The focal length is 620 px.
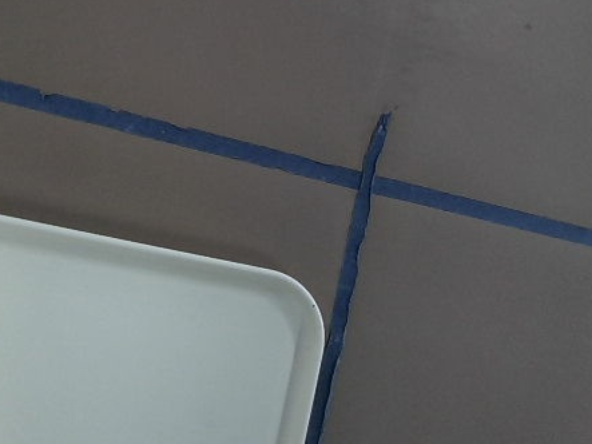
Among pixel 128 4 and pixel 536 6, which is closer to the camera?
pixel 128 4

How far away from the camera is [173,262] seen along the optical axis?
0.300 m

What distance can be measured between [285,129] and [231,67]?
0.041 m

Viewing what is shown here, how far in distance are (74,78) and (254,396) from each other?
0.178m

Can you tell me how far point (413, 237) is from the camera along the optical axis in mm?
341

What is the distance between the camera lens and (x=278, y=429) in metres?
0.317

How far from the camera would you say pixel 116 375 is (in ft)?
0.970

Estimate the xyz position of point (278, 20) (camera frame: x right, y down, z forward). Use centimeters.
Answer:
(-0.9, -10.4, 31.9)

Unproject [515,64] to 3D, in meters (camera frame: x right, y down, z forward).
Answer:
(0.126, -0.090, 0.357)

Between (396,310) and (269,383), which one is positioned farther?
(396,310)

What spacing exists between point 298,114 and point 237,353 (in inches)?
4.95

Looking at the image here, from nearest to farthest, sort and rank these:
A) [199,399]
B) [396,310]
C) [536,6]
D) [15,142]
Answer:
[15,142]
[199,399]
[396,310]
[536,6]

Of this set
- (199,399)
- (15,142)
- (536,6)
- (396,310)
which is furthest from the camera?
(536,6)

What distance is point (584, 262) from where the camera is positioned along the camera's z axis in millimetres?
371

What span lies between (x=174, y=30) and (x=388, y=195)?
140 mm

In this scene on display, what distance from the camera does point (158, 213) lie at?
0.302m

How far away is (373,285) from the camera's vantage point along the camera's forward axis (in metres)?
0.334

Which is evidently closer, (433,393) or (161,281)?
(161,281)

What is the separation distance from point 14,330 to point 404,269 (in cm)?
19.7

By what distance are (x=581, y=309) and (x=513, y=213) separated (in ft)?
0.238

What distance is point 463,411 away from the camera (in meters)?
0.350

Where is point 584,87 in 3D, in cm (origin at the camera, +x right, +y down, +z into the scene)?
(17.1, -8.0, 37.1)

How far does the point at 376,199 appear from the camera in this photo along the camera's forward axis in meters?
0.334
